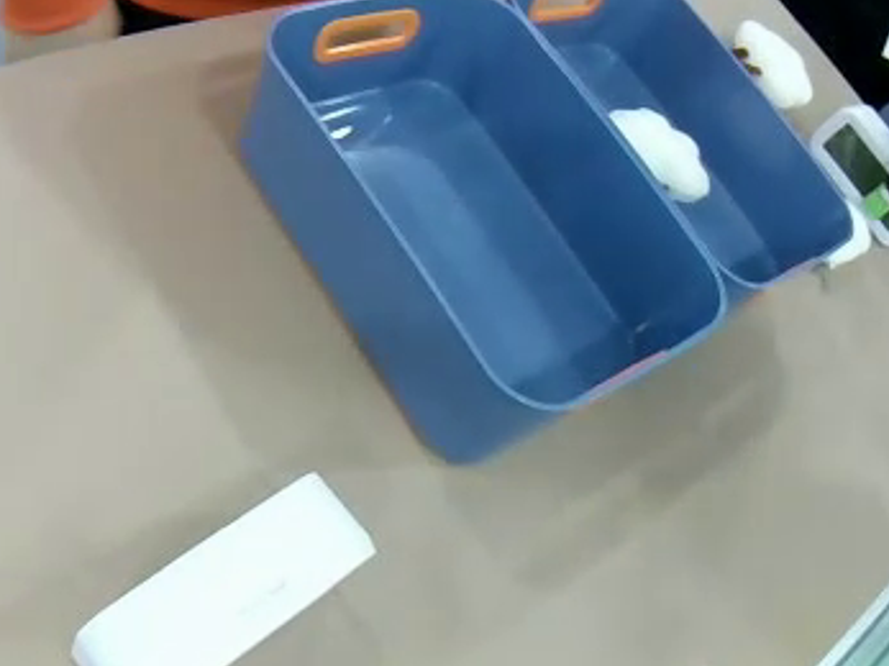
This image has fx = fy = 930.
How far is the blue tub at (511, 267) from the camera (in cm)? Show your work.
Real span ≈ 29.7 cm
Edges: (340, 1), (594, 395)
Apparent span = √((594 - 340)² + (395 - 1)²) = 469 px
Depth = focal length × real span / apparent span = 930 × 29.7 / 469 = 58.9 cm
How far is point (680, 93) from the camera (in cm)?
71.9
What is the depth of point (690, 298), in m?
0.564
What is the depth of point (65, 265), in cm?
48.7
